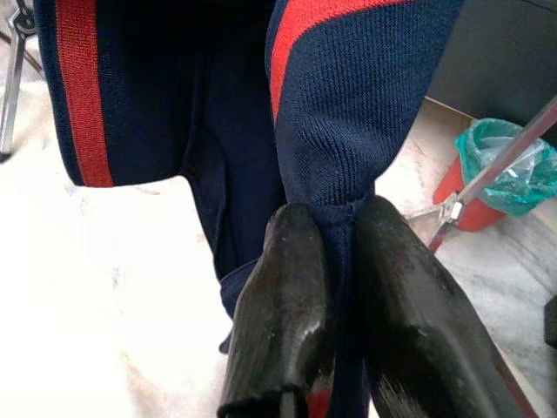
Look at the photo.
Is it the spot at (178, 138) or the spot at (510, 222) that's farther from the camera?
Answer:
The spot at (510, 222).
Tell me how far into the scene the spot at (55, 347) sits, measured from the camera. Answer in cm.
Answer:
Around 66.8 cm.
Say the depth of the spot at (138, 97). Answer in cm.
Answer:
Around 15.6 cm.
